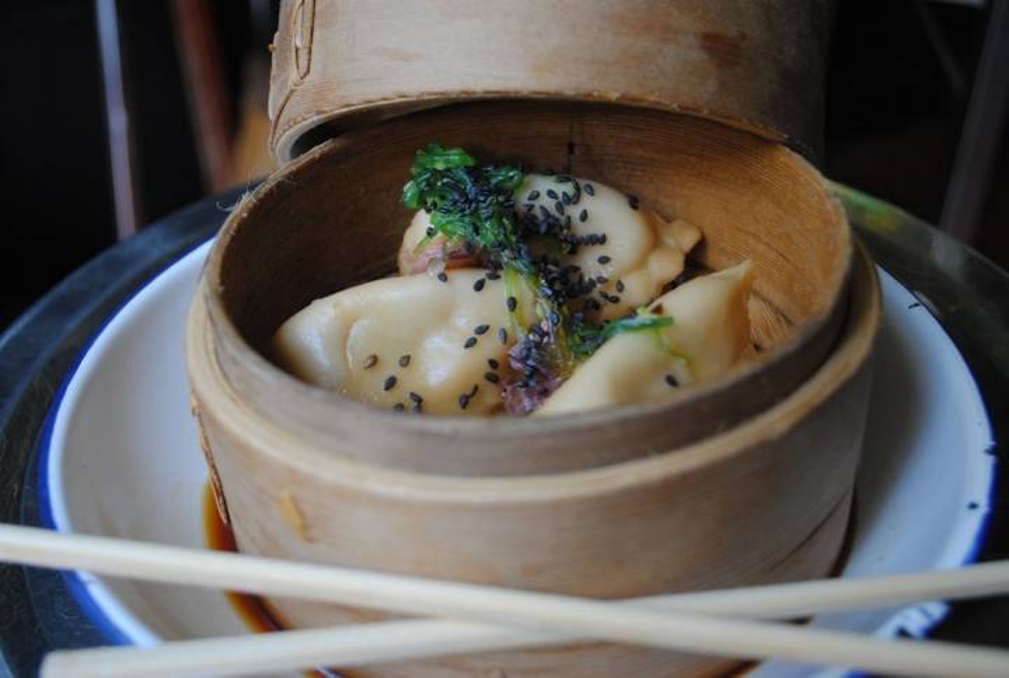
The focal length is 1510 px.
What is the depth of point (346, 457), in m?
0.30
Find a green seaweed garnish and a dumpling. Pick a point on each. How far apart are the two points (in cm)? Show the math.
Green seaweed garnish: at (512, 254), depth ≈ 37.1 cm
Dumpling: at (592, 216), depth ≈ 39.1 cm
Offset across the image ≈ 2.3 cm
Depth offset = 39.1 - 37.1 = 2.0 cm
Total distance = √(offset across the image² + depth offset²) = √(2.3² + 2.0²) = 3.0 cm
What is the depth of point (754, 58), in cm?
34.4
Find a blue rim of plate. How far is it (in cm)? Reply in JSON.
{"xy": [119, 636], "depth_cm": 31.6}
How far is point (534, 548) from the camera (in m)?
0.29
